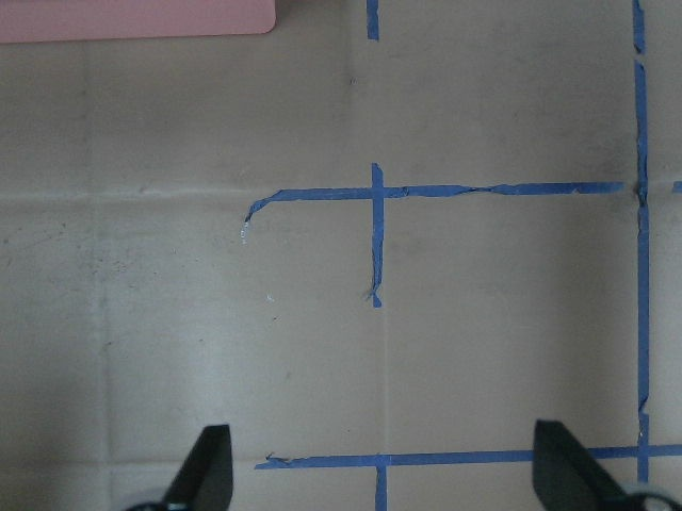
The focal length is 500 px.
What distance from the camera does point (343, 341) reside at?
1.456 feet

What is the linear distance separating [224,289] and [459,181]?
230mm

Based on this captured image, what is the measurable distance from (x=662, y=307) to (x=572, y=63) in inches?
9.21

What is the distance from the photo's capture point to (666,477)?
0.452 m

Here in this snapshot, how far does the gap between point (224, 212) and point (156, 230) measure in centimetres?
6.2

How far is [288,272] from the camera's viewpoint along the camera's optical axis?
1.448 ft

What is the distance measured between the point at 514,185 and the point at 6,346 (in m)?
0.475

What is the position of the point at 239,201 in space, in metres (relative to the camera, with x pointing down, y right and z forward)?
(-0.048, -0.092, 0.439)

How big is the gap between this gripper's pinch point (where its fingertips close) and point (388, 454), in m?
0.314

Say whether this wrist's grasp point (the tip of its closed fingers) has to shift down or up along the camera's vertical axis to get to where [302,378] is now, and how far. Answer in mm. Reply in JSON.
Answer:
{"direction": "down", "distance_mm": 53}

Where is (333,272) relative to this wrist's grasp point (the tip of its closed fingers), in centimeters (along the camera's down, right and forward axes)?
(-4.3, -2.1, 28.2)

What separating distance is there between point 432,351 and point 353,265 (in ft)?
0.345

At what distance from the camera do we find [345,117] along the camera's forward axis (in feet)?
1.438

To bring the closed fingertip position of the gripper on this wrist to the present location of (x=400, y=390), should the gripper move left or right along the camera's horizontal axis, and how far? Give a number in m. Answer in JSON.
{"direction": "right", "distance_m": 0.039}

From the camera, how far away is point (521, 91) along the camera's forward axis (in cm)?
44.0

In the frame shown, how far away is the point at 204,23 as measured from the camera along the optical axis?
40.2cm

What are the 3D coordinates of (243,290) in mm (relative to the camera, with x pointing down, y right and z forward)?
(31, -89, 441)

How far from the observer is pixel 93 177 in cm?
43.7

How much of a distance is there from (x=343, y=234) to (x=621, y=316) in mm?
262

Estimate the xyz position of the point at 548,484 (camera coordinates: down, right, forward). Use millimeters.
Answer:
(62, 56, 134)

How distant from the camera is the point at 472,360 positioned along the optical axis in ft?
1.463

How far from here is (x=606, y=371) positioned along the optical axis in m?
0.448
